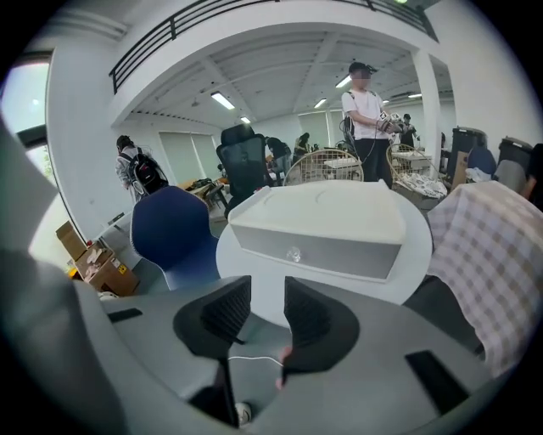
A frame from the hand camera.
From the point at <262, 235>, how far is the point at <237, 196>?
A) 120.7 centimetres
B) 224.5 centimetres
A

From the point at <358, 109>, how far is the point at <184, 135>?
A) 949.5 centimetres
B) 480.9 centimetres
B

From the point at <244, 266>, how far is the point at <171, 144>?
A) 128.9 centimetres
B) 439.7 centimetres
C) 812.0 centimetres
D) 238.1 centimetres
B

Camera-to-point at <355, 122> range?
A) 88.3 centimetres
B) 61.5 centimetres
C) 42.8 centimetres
A

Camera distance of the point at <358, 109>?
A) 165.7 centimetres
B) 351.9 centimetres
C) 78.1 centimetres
C

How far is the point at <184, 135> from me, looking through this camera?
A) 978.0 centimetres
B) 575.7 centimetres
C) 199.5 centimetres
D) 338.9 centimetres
D

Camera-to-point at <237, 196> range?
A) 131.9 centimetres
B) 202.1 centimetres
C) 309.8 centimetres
A

